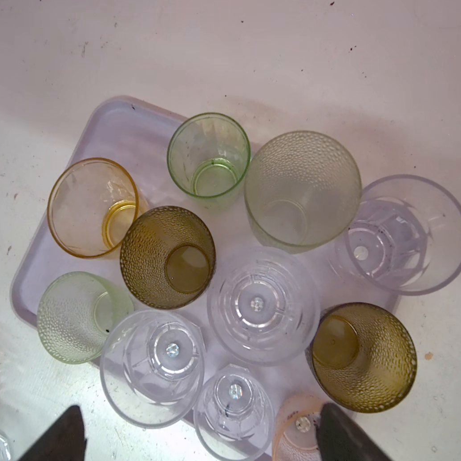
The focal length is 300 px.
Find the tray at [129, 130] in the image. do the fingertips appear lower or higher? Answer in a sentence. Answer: In the image, the fingertips appear lower than the tray at [129, 130].
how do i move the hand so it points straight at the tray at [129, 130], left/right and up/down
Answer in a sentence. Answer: Translate 4 inches left and 2 inches up.
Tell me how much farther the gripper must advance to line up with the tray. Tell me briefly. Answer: Around 13 inches to go.
